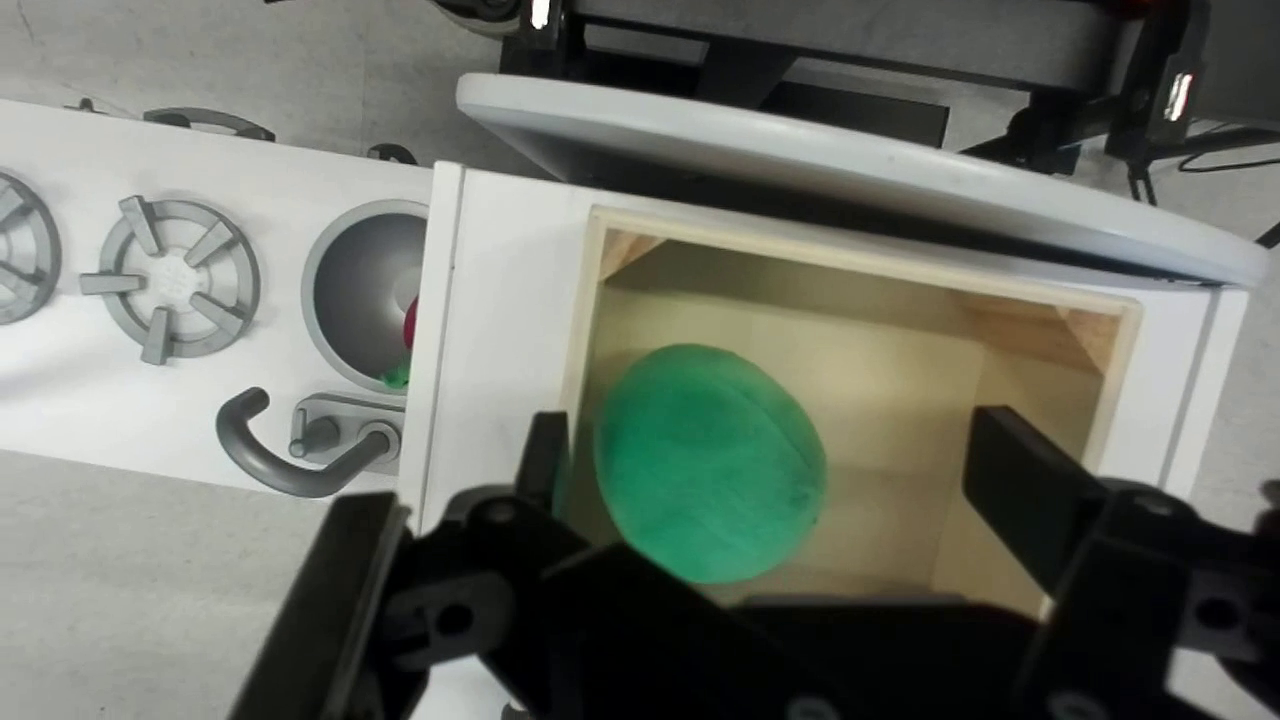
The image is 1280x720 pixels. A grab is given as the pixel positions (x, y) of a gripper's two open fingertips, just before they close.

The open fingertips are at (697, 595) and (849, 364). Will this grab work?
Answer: Yes

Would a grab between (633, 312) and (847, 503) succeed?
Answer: No

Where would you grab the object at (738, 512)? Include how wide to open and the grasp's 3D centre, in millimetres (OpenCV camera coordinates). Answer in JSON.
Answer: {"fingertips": [[669, 566], [763, 318]], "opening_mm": 82, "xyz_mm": [23, 26, 220]}

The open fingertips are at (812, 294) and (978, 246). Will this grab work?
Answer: No

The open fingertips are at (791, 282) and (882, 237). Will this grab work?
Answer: No

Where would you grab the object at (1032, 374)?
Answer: [[826, 308], [846, 210]]

